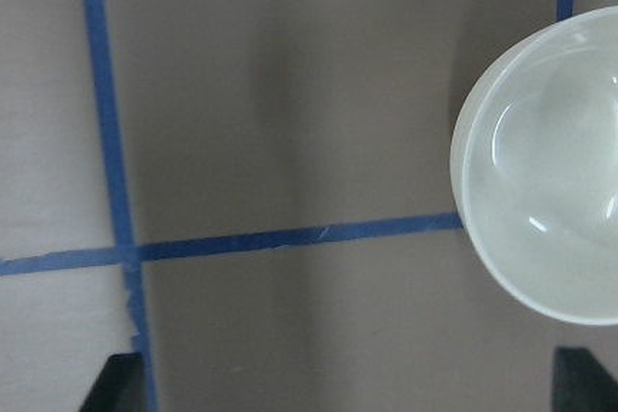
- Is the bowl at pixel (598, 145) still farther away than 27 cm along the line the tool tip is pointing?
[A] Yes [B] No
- [B]
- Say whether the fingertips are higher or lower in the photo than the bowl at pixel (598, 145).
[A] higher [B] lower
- [B]
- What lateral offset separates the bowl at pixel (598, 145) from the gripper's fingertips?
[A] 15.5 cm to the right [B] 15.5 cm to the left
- [A]
